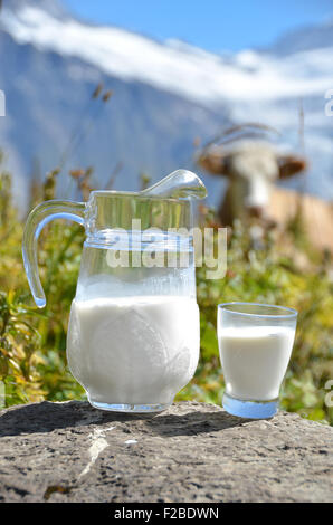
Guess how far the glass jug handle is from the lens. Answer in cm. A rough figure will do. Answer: 94
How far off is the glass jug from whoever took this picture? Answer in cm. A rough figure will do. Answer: 90
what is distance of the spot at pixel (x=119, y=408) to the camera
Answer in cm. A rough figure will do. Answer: 92
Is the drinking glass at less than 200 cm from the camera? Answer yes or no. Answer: Yes.
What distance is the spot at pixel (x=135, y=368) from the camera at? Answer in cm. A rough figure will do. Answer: 89
